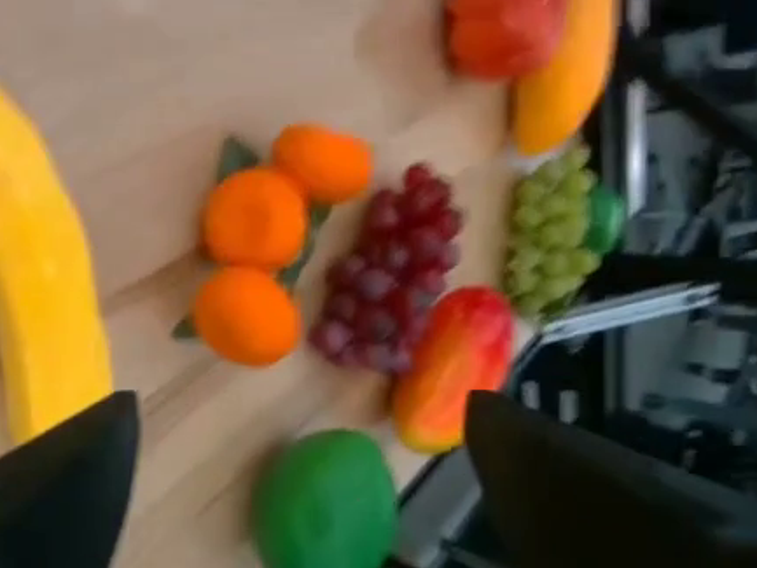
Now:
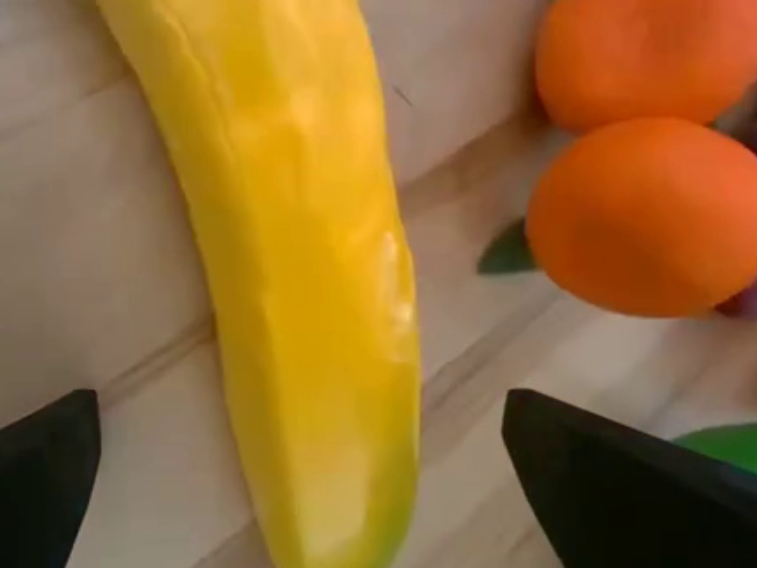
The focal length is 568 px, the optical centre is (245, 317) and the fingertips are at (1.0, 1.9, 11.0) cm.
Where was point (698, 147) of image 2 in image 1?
[258, 290]
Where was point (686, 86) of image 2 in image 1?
[263, 254]
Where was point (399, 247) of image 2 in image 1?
[99, 331]
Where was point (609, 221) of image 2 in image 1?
[221, 319]
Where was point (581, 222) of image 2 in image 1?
[213, 319]
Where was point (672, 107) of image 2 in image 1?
[258, 263]
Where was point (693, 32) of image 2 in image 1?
[262, 229]
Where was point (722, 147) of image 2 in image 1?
[270, 291]
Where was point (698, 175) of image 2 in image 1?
[255, 303]
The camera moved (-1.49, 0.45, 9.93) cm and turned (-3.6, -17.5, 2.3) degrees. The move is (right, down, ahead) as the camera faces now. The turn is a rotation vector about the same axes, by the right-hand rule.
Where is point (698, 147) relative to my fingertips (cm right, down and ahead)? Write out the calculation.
Same point in image 1: (258, 290)
Lens distortion: small
Corrected for the turn = (258, 290) rotated by (3.6, 17.5, -2.3) degrees = (437, 247)
Shift in x = 437 - 698 = -261 px
Pixels from centre = 437 - 245 = 192 px
Depth = (focal length * move right - pixels from centre * move ahead) / shift = (568 * (-1.49) - 192 * 9.93) / (-261) = (-846.32 - 1906.56) / (-261) = -2752.88 / (-261) = 10.5 cm
Right of the camera = (x - centre x) * depth / focal length = (698 - 245) * 10.5 / 568 = 8.4 cm
Down from the camera = (y - centre y) * depth / focal length = (147 - 317) * 10.5 / 568 = -3.1 cm
Offset = (right, down, depth) - fingertips = (8.4, -3.1, 10.5) - (1.0, 1.9, 11.0) = (7.4, -5.0, -0.5) cm
Between the fingers? no
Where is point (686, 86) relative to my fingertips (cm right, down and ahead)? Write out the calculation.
Same point in image 1: (263, 254)
Lens distortion: small
Corrected for the turn = (263, 254) rotated by (3.6, 17.5, -2.3) degrees = (442, 208)
Shift in x = 442 - 686 = -244 px
Pixels from centre = 442 - 245 = 197 px
Depth = (focal length * move right - pixels from centre * move ahead) / shift = (568 * (-1.49) - 197 * 9.93) / (-244) = (-846.32 - 1956.21) / (-244) = -2802.53 / (-244) = 11.5 cm
Right of the camera ≈ 9.1 cm
Down from the camera ≈ -4.8 cm
Offset = (right, down, depth) - fingertips = (9.1, -4.8, 11.5) - (1.0, 1.9, 11.0) = (8.1, -6.7, 0.5) cm
Between the fingers? no
